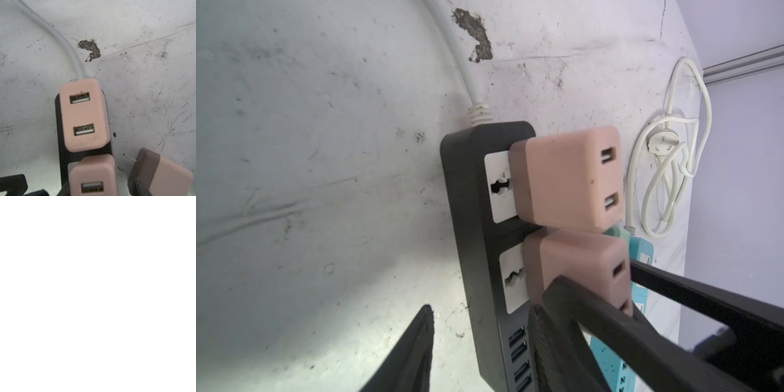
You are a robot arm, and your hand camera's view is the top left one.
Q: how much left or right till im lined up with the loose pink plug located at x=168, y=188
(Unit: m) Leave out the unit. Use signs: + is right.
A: 0.059
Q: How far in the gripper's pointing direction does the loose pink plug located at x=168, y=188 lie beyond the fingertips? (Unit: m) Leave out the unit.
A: 0.014
